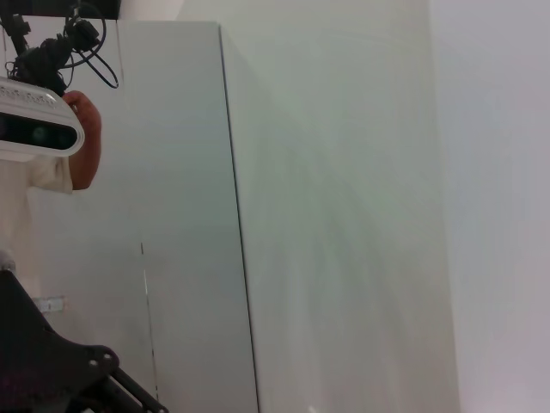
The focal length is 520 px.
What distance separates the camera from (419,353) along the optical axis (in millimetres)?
991

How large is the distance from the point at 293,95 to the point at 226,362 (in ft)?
2.892

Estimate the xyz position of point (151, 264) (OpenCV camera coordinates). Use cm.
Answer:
(-39.3, 17.0, 158.9)

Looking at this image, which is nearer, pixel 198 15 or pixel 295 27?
pixel 295 27

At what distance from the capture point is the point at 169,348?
5.260ft

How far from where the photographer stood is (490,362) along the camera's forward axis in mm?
607

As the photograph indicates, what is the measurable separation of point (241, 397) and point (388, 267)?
2.884 feet

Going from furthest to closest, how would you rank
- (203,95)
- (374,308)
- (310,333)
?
(203,95), (310,333), (374,308)

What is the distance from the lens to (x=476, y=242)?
1.994 feet

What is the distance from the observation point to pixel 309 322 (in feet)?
4.490

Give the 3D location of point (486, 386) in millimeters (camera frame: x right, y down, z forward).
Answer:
(241, 209, 616)

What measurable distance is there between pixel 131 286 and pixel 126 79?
62.3 centimetres

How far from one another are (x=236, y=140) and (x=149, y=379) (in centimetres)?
77.5

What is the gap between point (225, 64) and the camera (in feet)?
5.447

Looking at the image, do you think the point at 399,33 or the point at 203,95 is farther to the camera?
the point at 203,95

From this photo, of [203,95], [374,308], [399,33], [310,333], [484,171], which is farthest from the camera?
[203,95]

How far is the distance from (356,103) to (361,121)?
0.137 feet

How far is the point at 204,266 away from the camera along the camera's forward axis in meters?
1.652

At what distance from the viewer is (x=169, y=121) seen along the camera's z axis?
162.2 cm

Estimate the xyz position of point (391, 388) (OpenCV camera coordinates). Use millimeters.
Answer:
(229, 372, 1086)

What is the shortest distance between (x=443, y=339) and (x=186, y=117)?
41.61 inches

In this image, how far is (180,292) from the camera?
1.621m

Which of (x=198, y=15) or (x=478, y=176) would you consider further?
(x=198, y=15)
